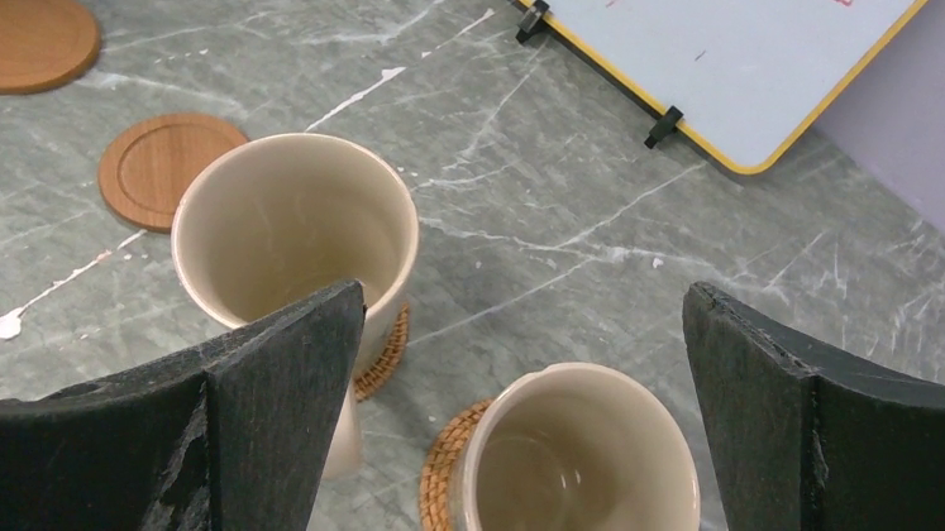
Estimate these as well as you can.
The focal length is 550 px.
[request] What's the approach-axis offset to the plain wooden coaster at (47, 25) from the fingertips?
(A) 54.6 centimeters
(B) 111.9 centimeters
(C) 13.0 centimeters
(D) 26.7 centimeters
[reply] D
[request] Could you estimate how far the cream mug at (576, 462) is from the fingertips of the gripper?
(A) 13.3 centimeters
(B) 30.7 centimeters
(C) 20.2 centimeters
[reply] C
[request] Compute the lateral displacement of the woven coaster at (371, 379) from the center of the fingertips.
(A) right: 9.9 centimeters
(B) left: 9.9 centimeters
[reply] B
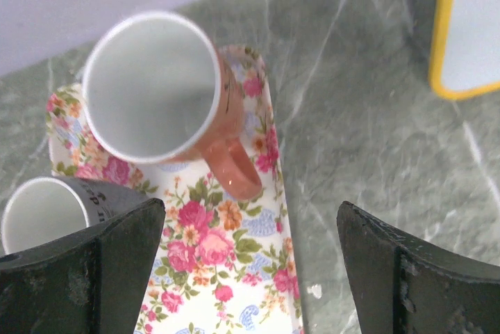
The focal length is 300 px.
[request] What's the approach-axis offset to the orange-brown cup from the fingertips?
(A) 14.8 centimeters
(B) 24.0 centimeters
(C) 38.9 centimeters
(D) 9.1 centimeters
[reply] D
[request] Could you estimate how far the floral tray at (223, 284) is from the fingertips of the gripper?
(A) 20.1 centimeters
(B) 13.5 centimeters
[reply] B
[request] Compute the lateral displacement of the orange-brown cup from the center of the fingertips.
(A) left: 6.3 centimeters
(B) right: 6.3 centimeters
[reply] A
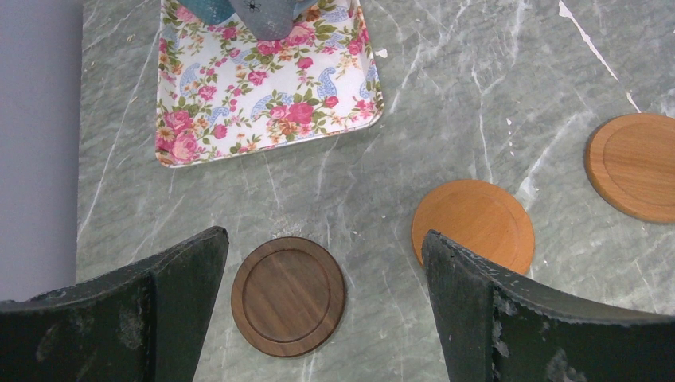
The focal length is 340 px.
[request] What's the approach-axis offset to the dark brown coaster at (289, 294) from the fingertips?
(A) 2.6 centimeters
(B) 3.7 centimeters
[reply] A
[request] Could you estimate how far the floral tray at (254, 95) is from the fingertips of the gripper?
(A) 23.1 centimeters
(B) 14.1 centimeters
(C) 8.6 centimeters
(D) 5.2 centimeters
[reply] A
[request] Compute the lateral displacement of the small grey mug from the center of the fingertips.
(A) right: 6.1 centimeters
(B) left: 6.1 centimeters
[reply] B
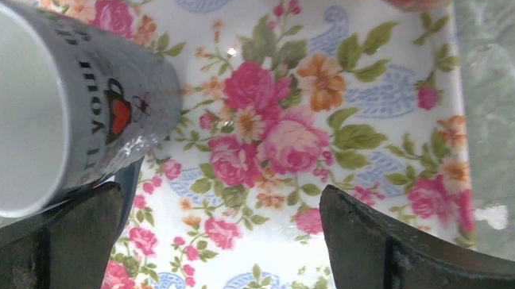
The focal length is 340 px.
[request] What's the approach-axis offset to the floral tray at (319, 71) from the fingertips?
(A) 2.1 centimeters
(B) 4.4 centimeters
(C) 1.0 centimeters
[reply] B
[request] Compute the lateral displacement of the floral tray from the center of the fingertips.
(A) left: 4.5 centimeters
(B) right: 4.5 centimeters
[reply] B
